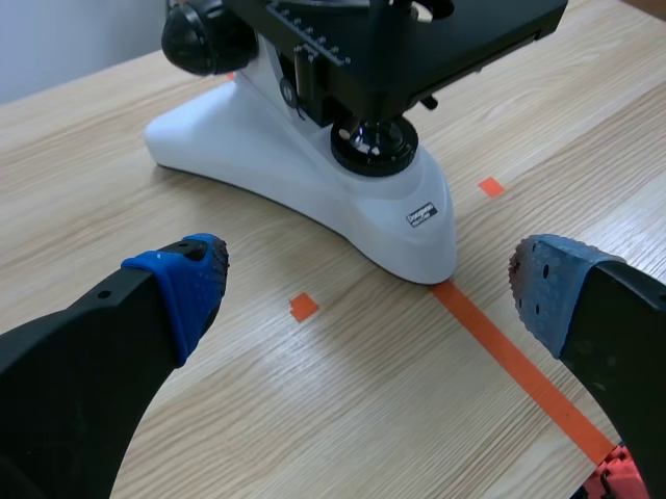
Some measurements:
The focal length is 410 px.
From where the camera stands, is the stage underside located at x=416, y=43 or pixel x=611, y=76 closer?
the stage underside located at x=416, y=43
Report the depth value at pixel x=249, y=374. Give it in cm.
Pixel x=249, y=374 sits about 29.0 centimetres away.
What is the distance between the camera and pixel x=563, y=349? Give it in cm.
Roughly 10.0 centimetres from the viewpoint.
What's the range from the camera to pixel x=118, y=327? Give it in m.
Somewhere near 0.079 metres.
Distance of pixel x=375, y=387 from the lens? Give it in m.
Its depth is about 0.287 metres.
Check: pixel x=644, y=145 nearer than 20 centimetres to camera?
No
